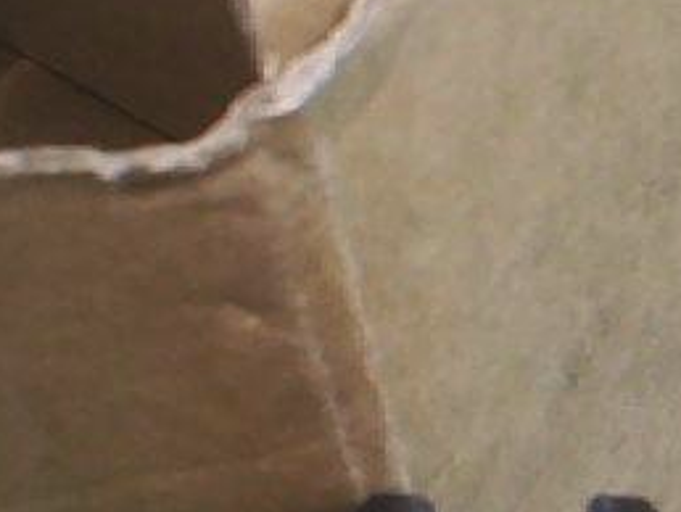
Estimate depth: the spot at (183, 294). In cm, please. about 10.1 centimeters
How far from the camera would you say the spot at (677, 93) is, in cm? about 14.4 centimeters
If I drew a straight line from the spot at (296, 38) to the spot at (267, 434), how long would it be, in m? about 0.034 meters
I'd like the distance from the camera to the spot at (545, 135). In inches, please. about 4.8 inches
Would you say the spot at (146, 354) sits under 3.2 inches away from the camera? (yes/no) no
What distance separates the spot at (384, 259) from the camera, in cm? about 10.6 centimeters
